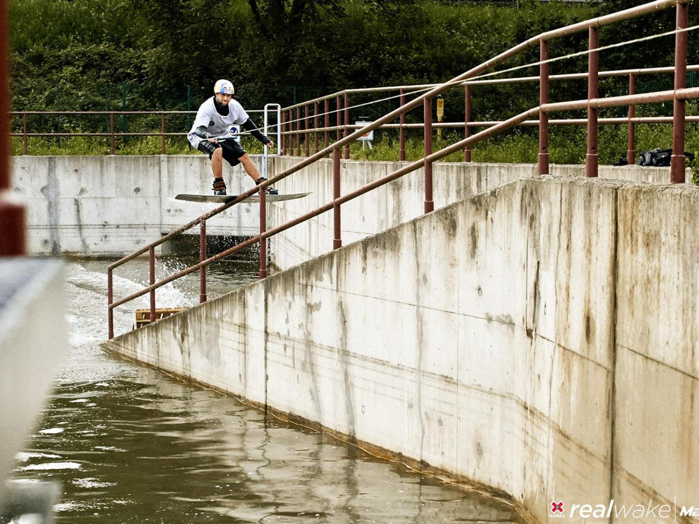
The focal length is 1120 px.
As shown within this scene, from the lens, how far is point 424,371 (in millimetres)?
8692

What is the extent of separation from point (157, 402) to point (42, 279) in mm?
9356

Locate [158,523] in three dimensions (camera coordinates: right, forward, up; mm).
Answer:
(-1266, 7372, -1732)

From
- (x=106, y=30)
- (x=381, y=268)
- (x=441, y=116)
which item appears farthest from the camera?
(x=106, y=30)

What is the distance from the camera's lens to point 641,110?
64.5ft

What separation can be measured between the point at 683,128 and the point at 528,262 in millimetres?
1911

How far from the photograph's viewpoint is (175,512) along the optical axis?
7.64 meters

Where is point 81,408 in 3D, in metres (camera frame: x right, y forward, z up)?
(-2.61, 10.82, -1.42)

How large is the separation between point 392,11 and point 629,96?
27.6m

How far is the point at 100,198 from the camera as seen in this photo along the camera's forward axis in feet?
81.0

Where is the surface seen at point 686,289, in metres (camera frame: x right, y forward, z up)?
(1.55, 5.23, -0.13)

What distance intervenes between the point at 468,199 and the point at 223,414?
3.72 m

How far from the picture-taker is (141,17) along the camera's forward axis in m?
34.6

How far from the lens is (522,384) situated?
755 centimetres

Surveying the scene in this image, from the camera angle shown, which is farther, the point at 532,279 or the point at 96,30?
the point at 96,30

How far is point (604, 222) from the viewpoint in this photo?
622 centimetres

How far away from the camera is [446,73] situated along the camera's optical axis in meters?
34.8

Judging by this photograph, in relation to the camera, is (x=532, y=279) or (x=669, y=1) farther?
(x=532, y=279)

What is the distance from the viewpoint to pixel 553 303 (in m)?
6.99

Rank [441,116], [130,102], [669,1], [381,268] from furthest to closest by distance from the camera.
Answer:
[130,102] → [441,116] → [381,268] → [669,1]

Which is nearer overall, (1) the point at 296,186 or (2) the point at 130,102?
(1) the point at 296,186

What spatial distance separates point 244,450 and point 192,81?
24.7 meters

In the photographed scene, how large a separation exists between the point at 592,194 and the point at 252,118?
78.1 ft
